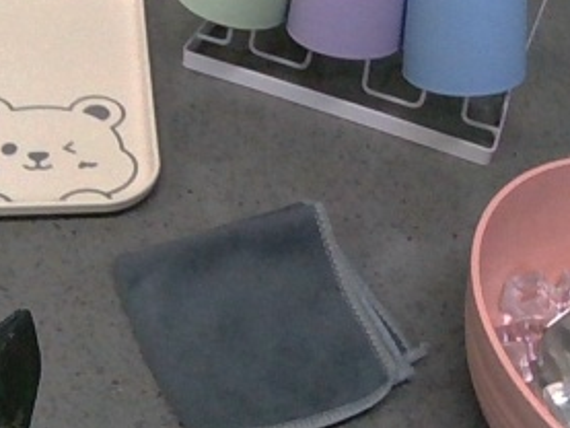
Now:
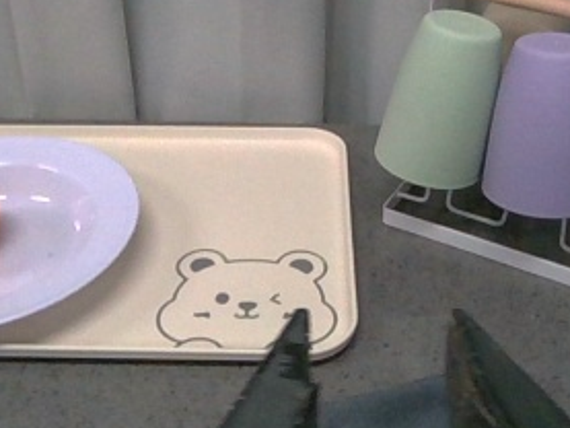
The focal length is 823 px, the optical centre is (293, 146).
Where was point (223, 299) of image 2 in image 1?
[9, 149]
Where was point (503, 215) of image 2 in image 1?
[307, 56]
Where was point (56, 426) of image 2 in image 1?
out of view
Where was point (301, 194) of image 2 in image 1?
[93, 36]
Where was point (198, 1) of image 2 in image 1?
out of view
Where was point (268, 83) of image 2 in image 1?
out of view
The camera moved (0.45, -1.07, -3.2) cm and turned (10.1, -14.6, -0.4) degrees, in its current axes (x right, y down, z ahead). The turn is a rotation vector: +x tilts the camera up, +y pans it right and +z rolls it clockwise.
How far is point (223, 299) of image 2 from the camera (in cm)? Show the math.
In image 1: (9, 149)
Lens distortion: small
Without the rotation = (9, 149) rotated by (-10.1, 14.6, 0.4) degrees = (226, 291)
Parallax in y = 291 - 299 = -8 px, too small to triangulate
Depth by eye ≈ 55.0 cm
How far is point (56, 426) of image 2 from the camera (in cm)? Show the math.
In image 1: out of view, so can't triangulate
Depth by eye ≈ 46.1 cm
